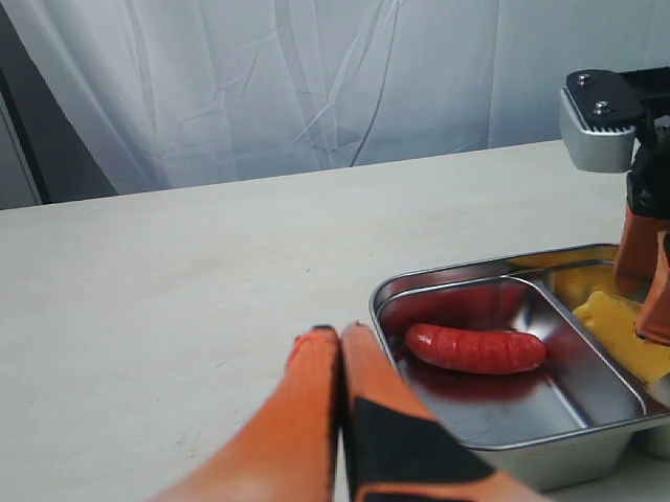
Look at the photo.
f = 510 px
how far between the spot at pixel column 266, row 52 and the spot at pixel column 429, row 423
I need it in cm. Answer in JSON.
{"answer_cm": 67.3}
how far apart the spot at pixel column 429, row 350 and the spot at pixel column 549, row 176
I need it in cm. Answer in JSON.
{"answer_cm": 38.0}
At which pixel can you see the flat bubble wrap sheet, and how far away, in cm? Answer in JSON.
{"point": null, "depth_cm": null}
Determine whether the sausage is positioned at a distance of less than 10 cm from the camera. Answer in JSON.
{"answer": false}
